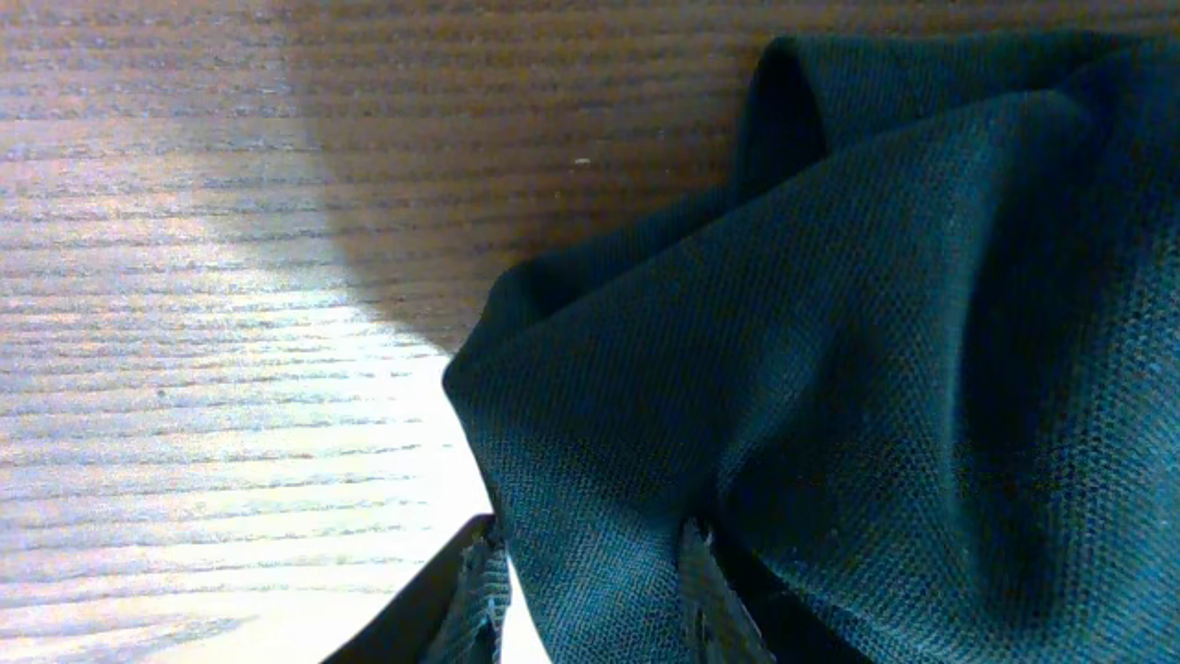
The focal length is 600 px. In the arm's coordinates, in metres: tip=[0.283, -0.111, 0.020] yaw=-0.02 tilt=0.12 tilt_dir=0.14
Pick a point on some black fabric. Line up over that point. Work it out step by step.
Black fabric: at (845, 366)
Where the gripper would land: (588, 545)
Offset right in the picture ≈ 0.032 m
Offset up in the picture ≈ 0.035 m
Picture right, in the arm's axes = (cos(yaw), sin(yaw)) = (cos(-0.02), sin(-0.02)) = (1.000, -0.020)
Picture up, in the arm's axes = (-sin(yaw), cos(yaw)) = (0.020, 1.000)
Move = offset right × picture right + offset up × picture up = 0.032 × (1.000, -0.020) + 0.035 × (0.020, 1.000) = (0.033, 0.034) m
Target = tip + move = (0.283, -0.111) + (0.033, 0.034) = (0.316, -0.077) m
Length of the move = √(0.033² + 0.034²) = 0.047 m
Already lined up (within 0.02 m)? 0.047 ≥ 0.02, so no
